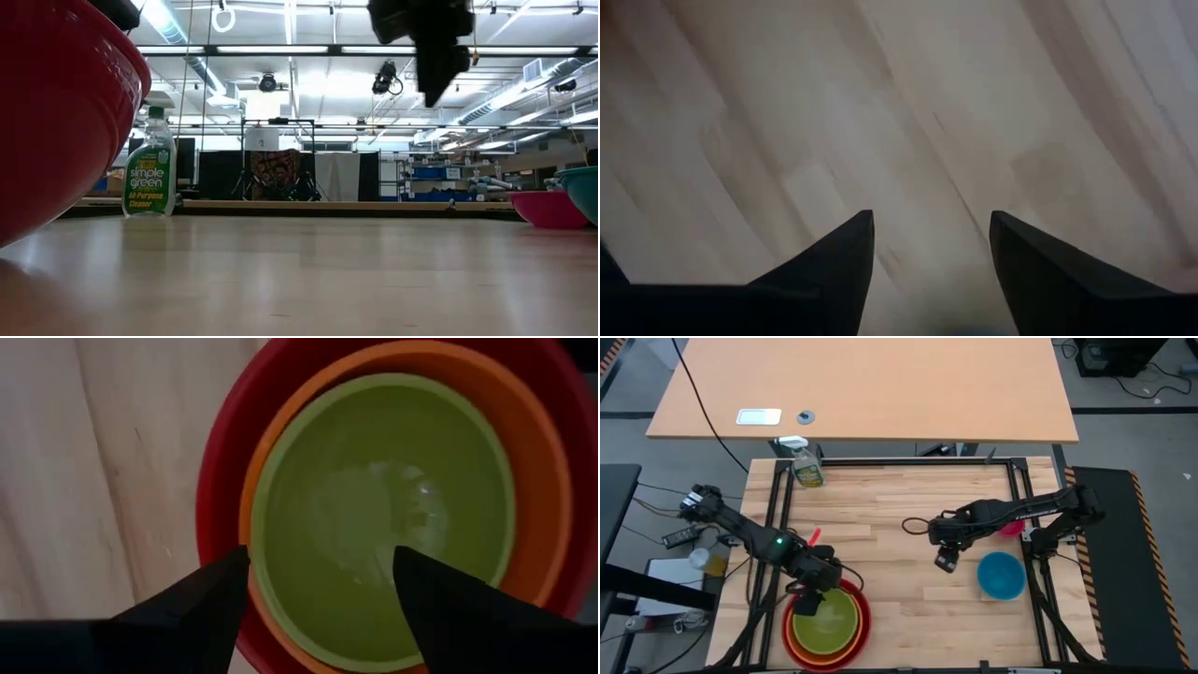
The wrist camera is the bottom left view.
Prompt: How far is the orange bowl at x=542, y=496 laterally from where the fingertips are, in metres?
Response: right: 0.155

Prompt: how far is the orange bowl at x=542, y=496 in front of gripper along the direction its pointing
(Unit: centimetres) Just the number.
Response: 10.0

